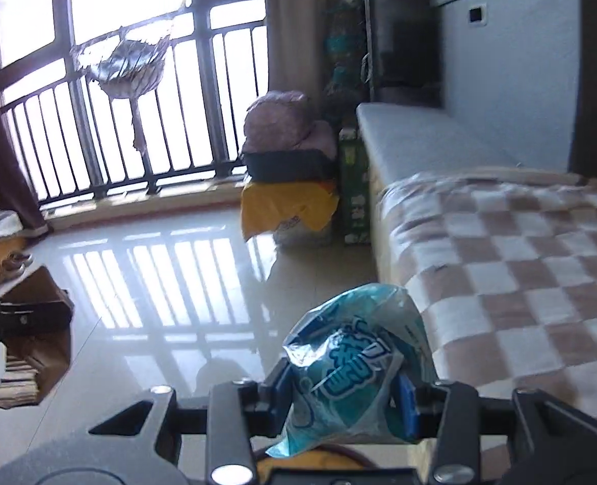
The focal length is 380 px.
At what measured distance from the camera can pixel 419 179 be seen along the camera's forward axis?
41.9 centimetres

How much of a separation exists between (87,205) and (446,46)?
6.925ft

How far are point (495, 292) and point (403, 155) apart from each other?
386mm

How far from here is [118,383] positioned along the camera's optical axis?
94.5 cm

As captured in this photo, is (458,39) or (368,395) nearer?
(368,395)

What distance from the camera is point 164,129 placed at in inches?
74.14

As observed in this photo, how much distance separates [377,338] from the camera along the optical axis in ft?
0.40

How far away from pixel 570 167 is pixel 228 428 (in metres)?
0.49

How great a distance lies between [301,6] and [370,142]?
1079 mm

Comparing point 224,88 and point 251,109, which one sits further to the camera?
point 224,88

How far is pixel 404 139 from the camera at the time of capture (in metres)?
0.68

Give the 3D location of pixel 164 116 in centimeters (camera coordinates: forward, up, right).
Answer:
(184.8, 67.1, -72.1)

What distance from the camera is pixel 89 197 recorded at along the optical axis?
211.8 centimetres

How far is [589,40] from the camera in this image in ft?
0.99

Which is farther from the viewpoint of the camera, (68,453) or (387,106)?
(387,106)

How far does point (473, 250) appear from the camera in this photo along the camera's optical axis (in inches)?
11.79

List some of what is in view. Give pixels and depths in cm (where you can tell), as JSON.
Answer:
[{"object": "checked brown blanket", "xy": [569, 285], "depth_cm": 24.2}, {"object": "railed window", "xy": [134, 73]}]

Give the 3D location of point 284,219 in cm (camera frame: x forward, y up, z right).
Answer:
(131.9, 8.2, -4.8)
